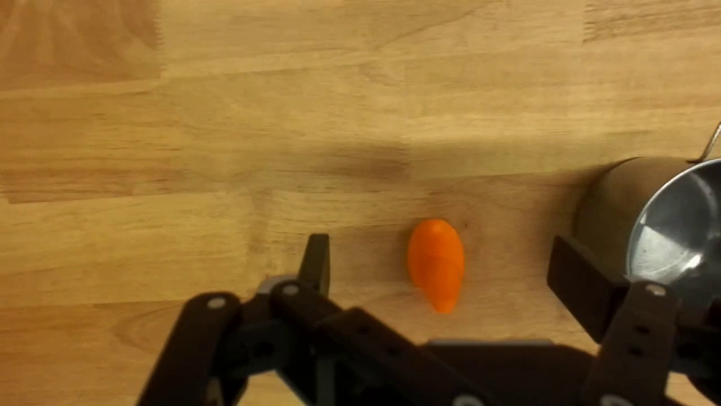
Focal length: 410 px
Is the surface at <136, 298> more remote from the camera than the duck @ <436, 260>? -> yes
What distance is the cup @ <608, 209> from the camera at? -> 231mm
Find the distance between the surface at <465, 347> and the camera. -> 95mm
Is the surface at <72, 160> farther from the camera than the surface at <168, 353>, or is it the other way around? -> the surface at <72, 160>
